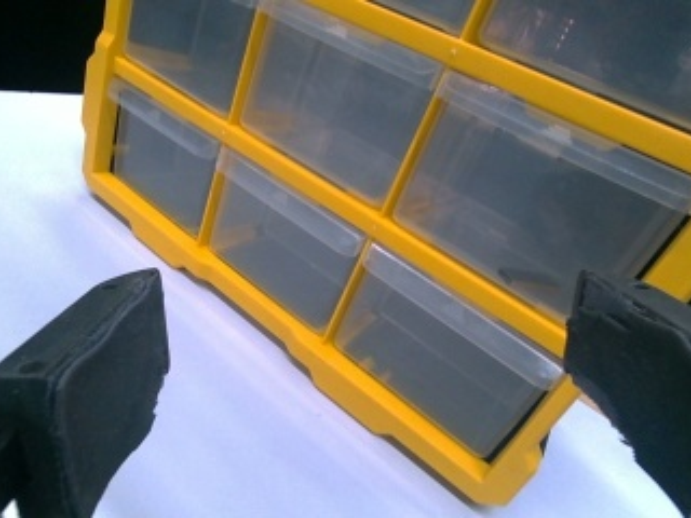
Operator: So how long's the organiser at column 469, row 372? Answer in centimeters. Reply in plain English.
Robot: 11.0cm, roughly.
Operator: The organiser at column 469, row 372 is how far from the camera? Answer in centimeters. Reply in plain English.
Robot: Approximately 25.1cm.
